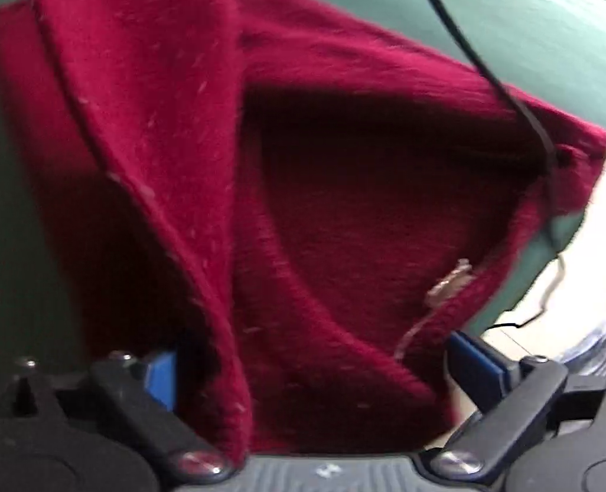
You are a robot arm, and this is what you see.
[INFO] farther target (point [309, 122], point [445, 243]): point [309, 122]
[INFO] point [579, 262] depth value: 1.079 metres
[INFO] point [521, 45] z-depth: 0.311 metres
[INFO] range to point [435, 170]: 0.209 metres
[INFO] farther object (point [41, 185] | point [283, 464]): point [41, 185]
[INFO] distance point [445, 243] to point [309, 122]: 0.097 metres
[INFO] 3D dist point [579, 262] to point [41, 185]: 1.258 metres
